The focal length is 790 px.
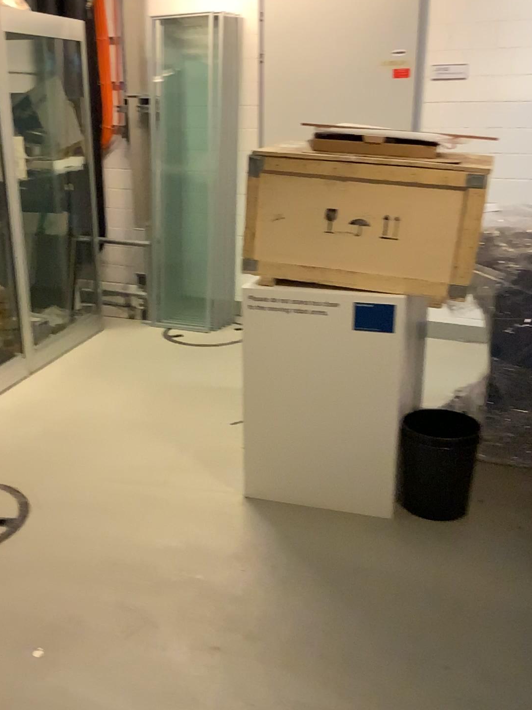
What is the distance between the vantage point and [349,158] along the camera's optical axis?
278 cm

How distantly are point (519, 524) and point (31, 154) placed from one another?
3369 millimetres

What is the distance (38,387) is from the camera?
171 inches

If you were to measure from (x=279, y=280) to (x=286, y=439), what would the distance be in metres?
0.62

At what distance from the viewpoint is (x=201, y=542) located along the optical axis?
285cm

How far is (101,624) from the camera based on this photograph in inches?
94.5

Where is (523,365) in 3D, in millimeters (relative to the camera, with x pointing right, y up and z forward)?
(1072, -43, 3330)

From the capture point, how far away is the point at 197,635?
2357 mm

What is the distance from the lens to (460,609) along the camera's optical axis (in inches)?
97.9

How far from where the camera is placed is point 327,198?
2796mm

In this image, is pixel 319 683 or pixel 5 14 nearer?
pixel 319 683

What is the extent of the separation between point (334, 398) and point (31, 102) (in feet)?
9.27

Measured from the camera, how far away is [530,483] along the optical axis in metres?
3.30

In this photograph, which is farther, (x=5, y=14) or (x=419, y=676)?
(x=5, y=14)

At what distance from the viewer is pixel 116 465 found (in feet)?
11.3

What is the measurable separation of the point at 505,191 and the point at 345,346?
2.56m

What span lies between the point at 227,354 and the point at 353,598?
260 centimetres

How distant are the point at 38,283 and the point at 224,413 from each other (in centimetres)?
168

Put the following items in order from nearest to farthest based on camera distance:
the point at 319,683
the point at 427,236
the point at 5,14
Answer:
the point at 319,683 < the point at 427,236 < the point at 5,14

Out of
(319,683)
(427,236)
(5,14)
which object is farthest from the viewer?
(5,14)

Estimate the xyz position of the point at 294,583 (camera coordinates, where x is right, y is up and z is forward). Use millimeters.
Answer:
(93, -757, 2613)

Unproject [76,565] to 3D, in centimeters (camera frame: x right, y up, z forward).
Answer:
(-66, -73, 271)
